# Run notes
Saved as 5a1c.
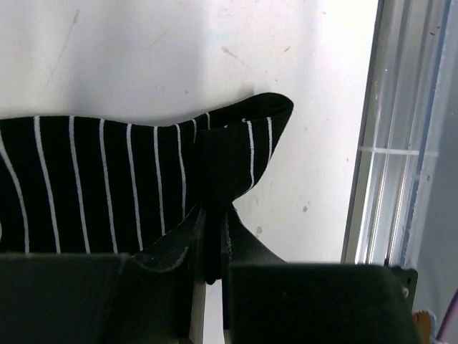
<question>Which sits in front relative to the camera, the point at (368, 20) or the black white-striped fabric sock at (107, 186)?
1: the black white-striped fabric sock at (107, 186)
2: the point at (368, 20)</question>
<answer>1</answer>
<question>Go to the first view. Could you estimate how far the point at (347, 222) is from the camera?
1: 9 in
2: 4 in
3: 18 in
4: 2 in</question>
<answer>1</answer>
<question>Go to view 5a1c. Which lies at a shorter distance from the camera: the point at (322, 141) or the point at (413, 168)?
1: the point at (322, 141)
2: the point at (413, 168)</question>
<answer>1</answer>
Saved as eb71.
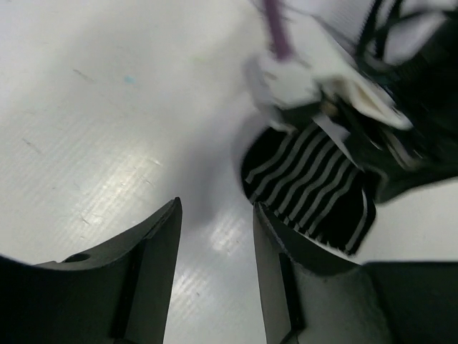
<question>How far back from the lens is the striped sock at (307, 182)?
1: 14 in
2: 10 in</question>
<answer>2</answer>
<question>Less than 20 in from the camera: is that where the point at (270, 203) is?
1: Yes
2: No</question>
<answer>1</answer>
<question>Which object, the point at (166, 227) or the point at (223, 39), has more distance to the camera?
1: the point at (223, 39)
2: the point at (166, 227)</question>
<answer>1</answer>
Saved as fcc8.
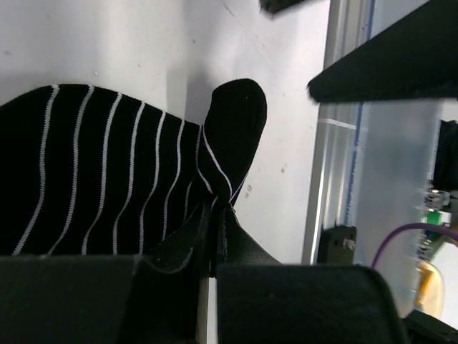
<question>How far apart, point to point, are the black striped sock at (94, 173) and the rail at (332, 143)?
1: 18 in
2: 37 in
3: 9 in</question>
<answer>3</answer>
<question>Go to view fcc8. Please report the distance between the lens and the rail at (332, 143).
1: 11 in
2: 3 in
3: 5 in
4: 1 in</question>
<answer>1</answer>
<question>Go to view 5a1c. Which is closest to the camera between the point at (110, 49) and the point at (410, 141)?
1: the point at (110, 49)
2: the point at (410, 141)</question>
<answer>1</answer>
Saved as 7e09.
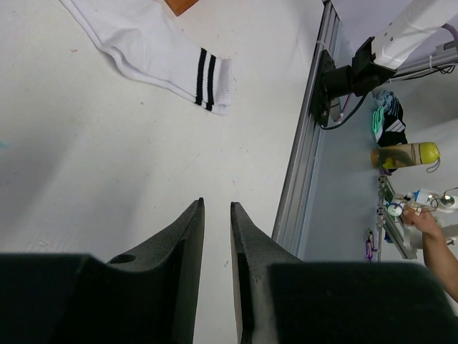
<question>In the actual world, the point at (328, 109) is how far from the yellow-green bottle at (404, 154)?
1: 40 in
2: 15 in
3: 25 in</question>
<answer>2</answer>
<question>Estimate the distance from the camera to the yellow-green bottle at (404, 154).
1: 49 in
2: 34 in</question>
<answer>2</answer>
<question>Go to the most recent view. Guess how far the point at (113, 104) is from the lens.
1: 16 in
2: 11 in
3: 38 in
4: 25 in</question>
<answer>2</answer>
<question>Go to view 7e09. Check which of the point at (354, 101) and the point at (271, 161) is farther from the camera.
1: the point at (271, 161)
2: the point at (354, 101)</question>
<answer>2</answer>
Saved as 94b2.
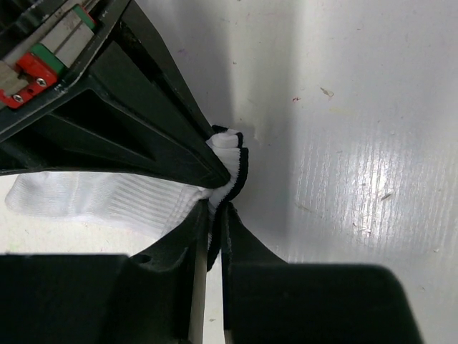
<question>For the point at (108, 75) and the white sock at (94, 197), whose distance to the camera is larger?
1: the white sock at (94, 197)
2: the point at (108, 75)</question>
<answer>1</answer>
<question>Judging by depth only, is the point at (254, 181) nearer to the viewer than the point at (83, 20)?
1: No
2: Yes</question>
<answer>1</answer>
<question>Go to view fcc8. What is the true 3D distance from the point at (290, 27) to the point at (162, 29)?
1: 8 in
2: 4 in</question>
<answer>2</answer>
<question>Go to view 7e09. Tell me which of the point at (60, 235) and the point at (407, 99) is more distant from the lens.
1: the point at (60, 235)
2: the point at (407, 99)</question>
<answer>2</answer>
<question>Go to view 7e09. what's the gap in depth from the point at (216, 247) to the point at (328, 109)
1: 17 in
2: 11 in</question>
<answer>2</answer>
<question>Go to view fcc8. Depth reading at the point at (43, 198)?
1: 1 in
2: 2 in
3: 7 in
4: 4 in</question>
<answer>4</answer>
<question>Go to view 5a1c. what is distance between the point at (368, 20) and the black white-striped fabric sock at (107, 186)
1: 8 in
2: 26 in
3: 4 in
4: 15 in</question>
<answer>1</answer>
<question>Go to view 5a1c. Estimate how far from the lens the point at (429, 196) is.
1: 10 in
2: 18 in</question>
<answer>1</answer>
